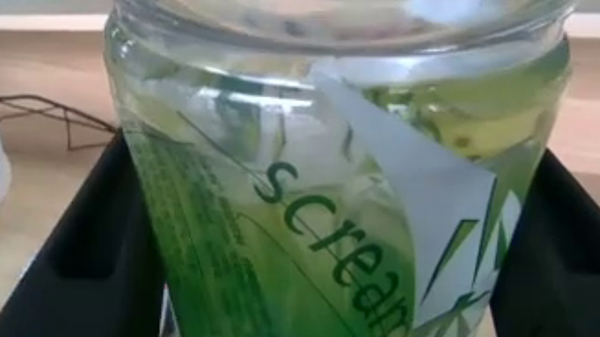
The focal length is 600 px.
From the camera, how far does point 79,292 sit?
0.080m

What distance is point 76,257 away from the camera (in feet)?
0.288

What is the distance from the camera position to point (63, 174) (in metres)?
0.710

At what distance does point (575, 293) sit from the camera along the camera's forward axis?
0.082 m

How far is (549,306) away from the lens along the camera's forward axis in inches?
3.33

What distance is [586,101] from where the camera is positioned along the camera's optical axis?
557 millimetres

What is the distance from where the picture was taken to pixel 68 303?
0.256 ft

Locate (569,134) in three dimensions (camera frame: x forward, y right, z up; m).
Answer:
(0.577, 0.254, 0.033)

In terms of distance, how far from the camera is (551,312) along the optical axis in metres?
0.084

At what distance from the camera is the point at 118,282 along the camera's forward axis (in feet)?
0.268
